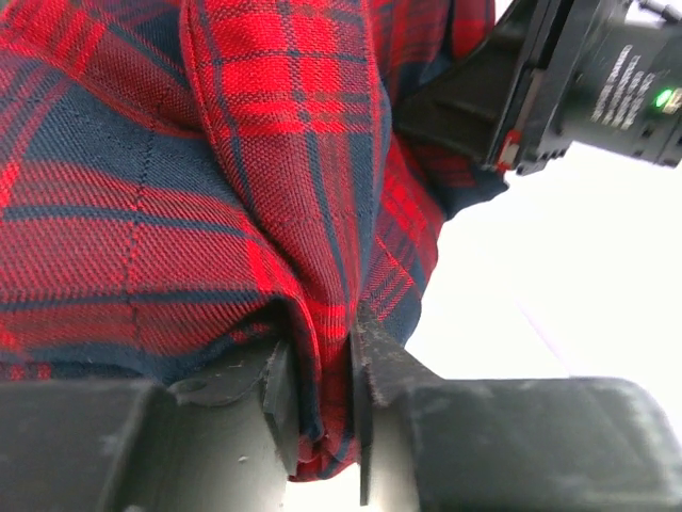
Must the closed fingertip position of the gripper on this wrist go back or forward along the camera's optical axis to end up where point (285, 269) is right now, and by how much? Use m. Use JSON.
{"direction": "back", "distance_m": 0.048}

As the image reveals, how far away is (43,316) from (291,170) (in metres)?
0.061

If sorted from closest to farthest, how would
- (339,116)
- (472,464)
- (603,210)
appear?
(472,464), (339,116), (603,210)

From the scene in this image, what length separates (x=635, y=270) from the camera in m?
0.402

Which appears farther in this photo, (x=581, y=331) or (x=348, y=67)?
(x=581, y=331)

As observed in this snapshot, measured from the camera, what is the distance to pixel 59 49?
0.328 ft

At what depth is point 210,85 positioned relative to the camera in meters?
0.096

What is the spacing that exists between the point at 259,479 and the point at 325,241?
2.20 inches

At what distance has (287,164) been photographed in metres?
0.101

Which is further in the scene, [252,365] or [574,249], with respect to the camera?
[574,249]

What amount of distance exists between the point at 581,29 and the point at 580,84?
0.88 inches

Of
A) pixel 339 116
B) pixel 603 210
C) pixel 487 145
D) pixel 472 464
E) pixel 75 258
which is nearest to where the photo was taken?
pixel 472 464

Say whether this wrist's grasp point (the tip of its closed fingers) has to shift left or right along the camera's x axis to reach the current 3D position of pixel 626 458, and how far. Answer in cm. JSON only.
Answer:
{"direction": "right", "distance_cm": 2.6}

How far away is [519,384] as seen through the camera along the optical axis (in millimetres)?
33

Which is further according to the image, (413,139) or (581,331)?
(581,331)

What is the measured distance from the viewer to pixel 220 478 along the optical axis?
0.057 metres

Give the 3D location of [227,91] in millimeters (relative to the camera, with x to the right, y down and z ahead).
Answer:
(-27, -40, 97)

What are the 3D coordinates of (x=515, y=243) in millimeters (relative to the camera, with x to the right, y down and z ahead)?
(187, -20, 453)

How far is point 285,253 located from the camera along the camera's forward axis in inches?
4.07

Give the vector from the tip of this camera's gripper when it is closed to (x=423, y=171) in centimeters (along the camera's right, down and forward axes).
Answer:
(5.8, -7.6, 12.5)

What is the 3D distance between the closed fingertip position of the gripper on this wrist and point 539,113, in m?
0.134

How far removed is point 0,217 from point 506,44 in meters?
0.215

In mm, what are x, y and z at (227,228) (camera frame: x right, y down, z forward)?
(-27, -8, 97)

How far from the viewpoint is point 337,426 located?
0.383ft

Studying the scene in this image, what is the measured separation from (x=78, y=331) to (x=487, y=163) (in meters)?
0.195

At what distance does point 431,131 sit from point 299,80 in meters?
0.158

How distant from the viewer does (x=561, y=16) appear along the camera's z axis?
17.9cm
